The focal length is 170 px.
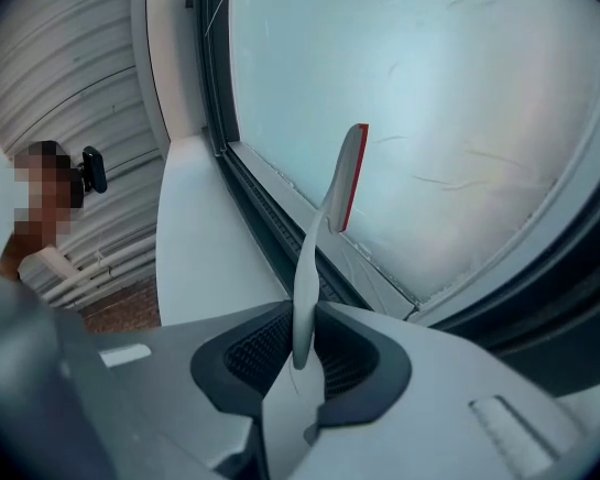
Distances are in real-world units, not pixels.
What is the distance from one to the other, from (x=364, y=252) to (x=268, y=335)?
19.4 cm

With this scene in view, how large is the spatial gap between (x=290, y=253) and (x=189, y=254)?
24.6cm

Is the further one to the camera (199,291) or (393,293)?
(199,291)

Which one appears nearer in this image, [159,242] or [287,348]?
[287,348]

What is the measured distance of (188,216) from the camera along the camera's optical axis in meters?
0.425

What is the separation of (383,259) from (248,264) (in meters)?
0.256

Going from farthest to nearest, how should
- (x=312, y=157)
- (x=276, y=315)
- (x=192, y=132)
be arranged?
(x=192, y=132), (x=312, y=157), (x=276, y=315)

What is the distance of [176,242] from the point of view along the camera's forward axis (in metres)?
0.367

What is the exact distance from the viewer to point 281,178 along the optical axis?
37.5cm

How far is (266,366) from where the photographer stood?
0.265 feet

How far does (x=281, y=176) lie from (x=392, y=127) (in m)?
0.299

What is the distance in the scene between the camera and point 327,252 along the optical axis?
24.8 centimetres

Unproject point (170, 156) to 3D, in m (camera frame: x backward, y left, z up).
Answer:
(-0.701, 0.699, 0.417)

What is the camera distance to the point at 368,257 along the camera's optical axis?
0.761 ft

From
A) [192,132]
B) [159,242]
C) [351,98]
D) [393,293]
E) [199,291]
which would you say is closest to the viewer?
[351,98]

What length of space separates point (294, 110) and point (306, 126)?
42 mm

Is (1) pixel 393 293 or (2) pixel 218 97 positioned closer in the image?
(1) pixel 393 293

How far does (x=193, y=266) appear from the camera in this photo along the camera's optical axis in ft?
1.083

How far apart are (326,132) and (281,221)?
16.7cm

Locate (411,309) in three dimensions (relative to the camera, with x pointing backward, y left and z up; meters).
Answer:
(-0.179, -0.137, -0.092)

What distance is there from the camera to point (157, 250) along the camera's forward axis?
34.9cm

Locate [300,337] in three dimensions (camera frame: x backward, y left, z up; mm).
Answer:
(-96, 1, -60)

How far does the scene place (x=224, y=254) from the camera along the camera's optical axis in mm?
353
